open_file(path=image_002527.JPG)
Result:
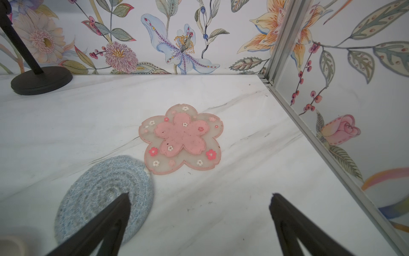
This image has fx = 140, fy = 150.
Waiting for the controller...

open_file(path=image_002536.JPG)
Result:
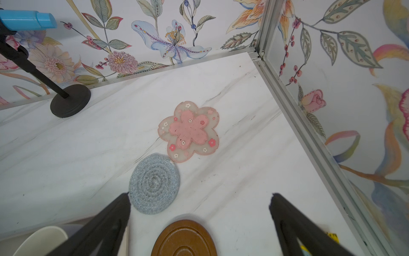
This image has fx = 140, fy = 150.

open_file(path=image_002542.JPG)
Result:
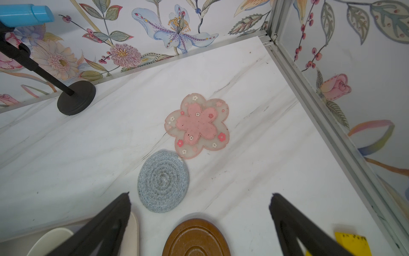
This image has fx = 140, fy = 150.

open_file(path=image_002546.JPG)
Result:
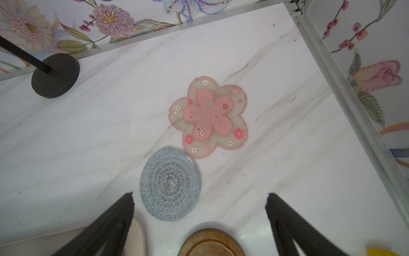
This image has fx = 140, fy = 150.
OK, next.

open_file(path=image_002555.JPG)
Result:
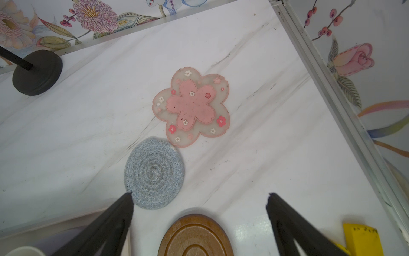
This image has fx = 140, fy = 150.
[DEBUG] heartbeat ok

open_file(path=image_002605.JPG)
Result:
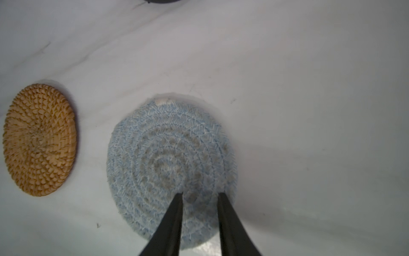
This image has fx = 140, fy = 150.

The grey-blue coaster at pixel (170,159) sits 3.3 centimeters from the gripper's fingertips.
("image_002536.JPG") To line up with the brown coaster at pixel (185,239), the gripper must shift left.
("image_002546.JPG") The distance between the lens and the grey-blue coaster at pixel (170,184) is 24.3 centimeters.
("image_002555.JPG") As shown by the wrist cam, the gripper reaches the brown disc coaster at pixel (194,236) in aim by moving down.
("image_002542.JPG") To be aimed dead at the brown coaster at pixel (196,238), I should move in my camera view down.
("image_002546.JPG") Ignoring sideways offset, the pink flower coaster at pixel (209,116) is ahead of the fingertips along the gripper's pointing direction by 18.4 centimeters.
